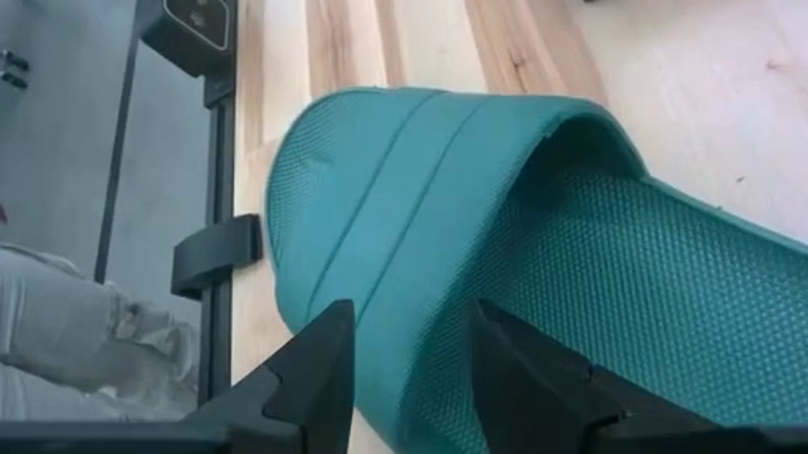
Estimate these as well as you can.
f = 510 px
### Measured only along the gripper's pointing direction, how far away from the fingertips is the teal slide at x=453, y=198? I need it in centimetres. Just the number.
2.1

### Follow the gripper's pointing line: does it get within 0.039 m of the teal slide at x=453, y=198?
Yes

